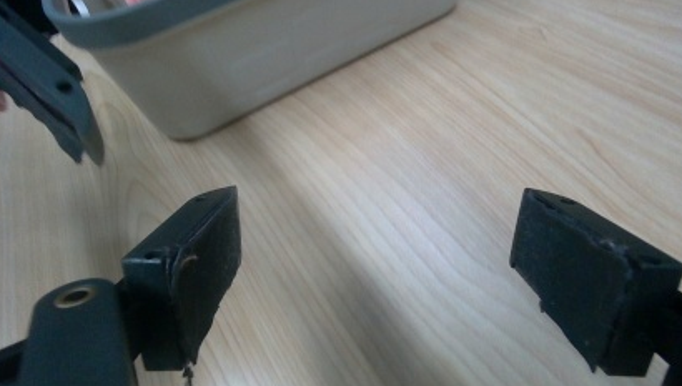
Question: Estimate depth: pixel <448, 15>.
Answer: About 279 mm.

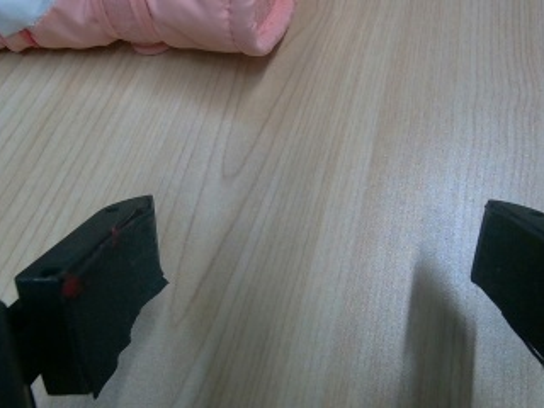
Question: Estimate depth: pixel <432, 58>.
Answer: About 147 mm.

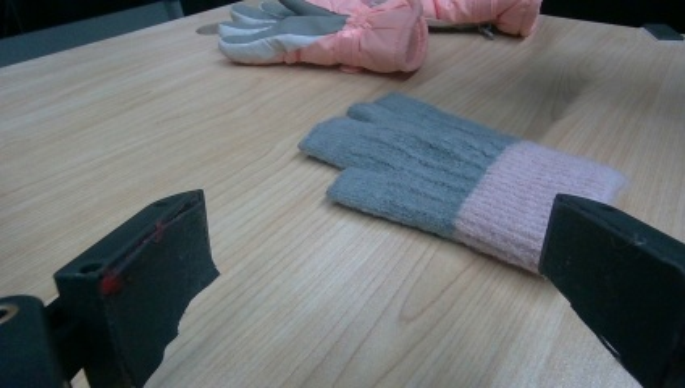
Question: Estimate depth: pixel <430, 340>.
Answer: About 128 mm.

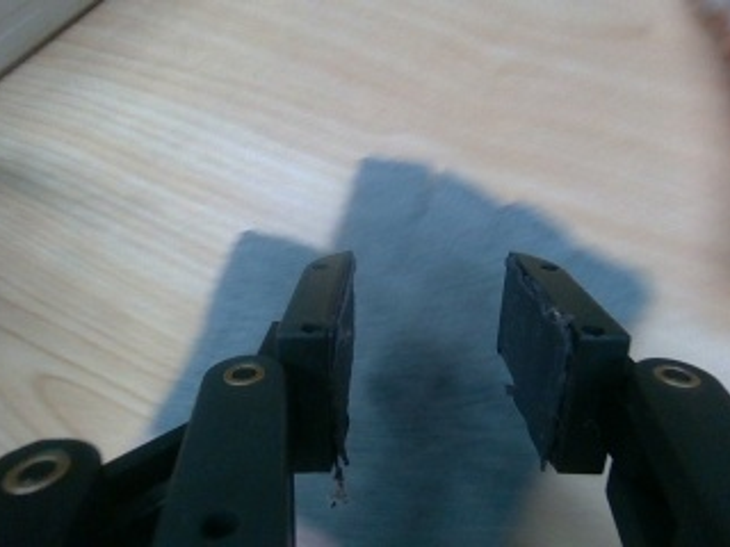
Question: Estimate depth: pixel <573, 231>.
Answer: About 154 mm.

